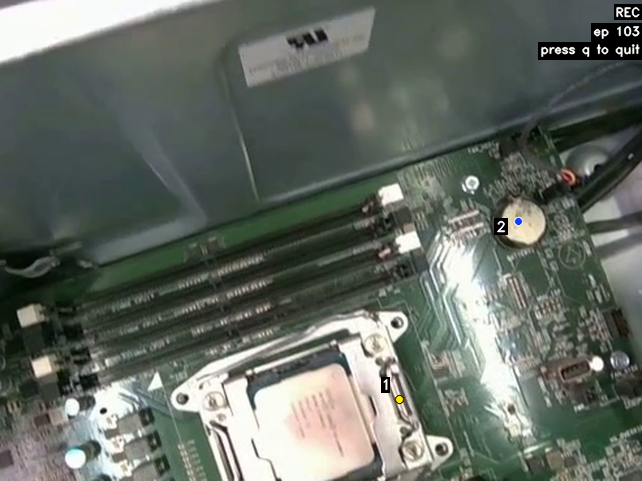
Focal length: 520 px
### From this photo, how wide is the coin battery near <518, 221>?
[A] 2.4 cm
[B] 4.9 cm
A

